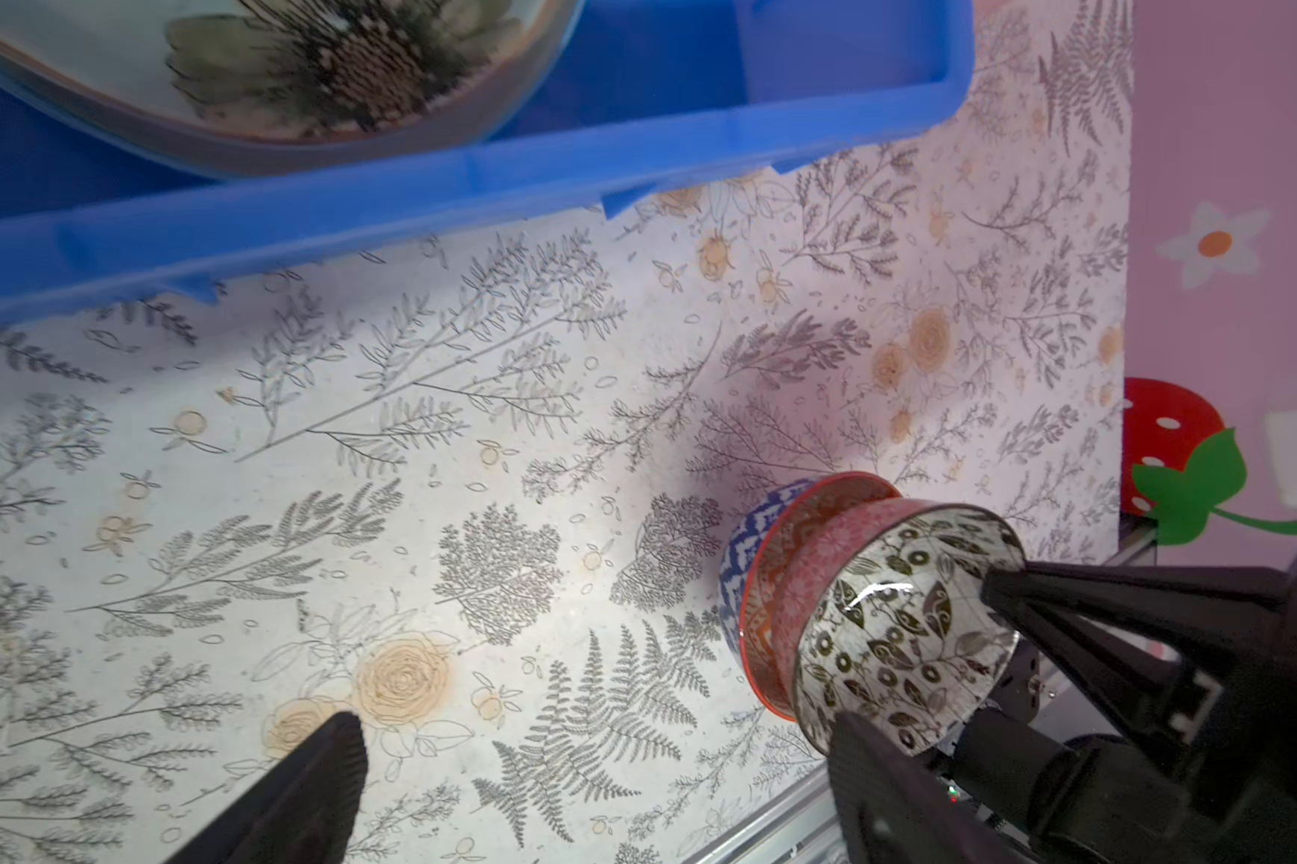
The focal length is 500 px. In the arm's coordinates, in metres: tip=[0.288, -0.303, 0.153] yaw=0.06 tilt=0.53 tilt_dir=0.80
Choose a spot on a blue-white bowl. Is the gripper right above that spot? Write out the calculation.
Blue-white bowl: pixel (753, 543)
Spot straight below the gripper: (465, 539)
Error right in the picture ≈ 0.117 m
Error up in the picture ≈ -0.002 m
Picture right, in the arm's axes = (cos(yaw), sin(yaw)) = (cos(0.06), sin(0.06)) = (0.998, 0.060)
Picture up, in the arm's axes = (-sin(yaw), cos(yaw)) = (-0.060, 0.998)
Move = error right × picture right + error up × picture up = 0.117 × (0.998, 0.060) + (-0.002) × (-0.060, 0.998) = (0.117, 0.005) m
Goal = tip + move = (0.288, -0.303) + (0.117, 0.005) = (0.405, -0.298) m
Distance to move = √(0.117² + 0.005²) = 0.117 m
Lined up (within 0.02 m)? 0.117 ≥ 0.02, so no
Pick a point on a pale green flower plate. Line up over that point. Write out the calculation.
Pale green flower plate: pixel (293, 55)
Spot straight below the gripper: (465, 539)
Error right in the picture ≈ -0.052 m
Error up in the picture ≈ 0.152 m
Picture right, in the arm's axes = (cos(yaw), sin(yaw)) = (cos(0.06), sin(0.06)) = (0.998, 0.060)
Picture up, in the arm's axes = (-sin(yaw), cos(yaw)) = (-0.060, 0.998)
Move = error right × picture right + error up × picture up = -0.052 × (0.998, 0.060) + 0.152 × (-0.060, 0.998) = (-0.061, 0.149) m
Goal = tip + move = (0.288, -0.303) + (-0.061, 0.149) = (0.227, -0.154) m
Distance to move = √((-0.061)² + 0.149²) = 0.161 m
Lined up before moving (within 0.02 m)? 0.161 ≥ 0.02, so no
